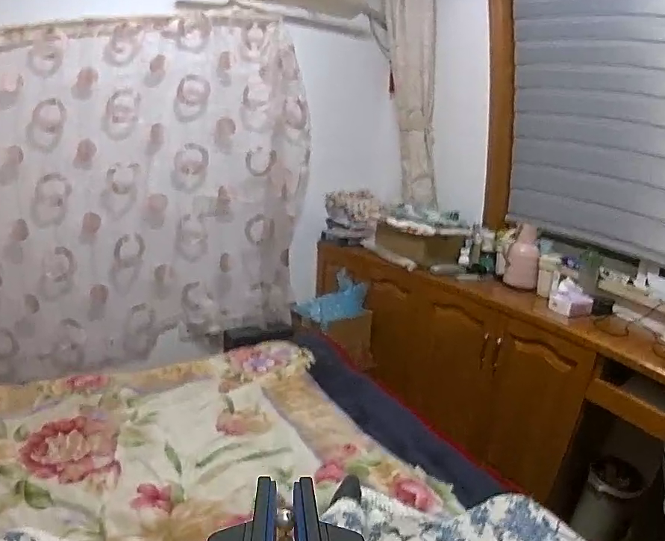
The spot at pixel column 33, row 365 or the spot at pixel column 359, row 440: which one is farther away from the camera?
The spot at pixel column 33, row 365
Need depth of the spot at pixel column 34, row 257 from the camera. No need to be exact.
1.6 metres
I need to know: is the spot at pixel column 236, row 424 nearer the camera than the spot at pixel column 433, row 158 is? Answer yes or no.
Yes
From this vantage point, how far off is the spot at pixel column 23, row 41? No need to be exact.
1.4 metres
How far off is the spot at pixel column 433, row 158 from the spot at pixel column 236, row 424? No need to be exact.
1.7 metres
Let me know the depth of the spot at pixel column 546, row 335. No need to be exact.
1.4 metres
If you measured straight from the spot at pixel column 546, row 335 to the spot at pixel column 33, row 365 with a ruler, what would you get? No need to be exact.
2.0 metres
